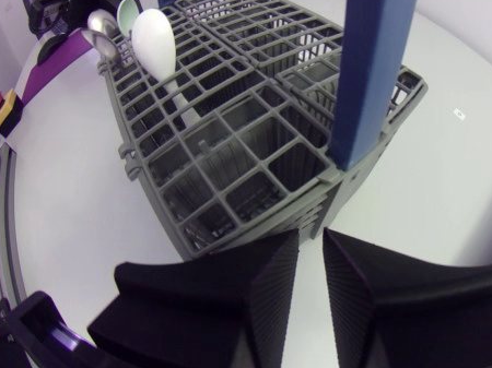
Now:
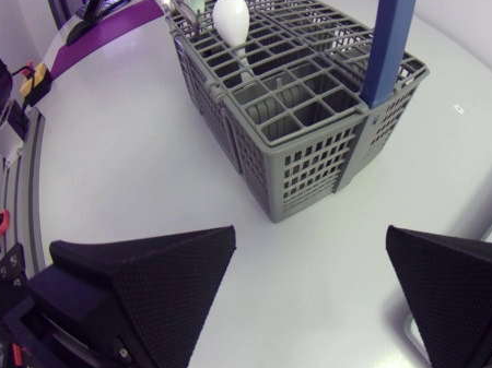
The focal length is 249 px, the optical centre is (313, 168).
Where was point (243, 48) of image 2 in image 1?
[172, 81]
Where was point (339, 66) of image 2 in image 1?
[297, 99]
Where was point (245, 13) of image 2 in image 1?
[169, 36]
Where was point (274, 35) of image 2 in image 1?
[212, 57]
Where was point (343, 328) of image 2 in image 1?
out of view
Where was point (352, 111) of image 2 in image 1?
[315, 184]
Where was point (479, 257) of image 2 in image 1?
on the gripper
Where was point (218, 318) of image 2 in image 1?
out of view
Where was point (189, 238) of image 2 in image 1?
on the gripper
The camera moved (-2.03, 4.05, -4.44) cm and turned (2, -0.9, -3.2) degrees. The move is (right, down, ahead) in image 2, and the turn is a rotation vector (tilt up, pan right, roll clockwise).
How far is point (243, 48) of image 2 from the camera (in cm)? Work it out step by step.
Match in image 1: (172, 81)
Lens distortion: too large to triangulate
Depth by eye ≈ 15.9 cm
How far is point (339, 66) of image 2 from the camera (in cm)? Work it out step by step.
Match in image 1: (297, 99)
Lens distortion: too large to triangulate
Depth by eye ≈ 15.2 cm
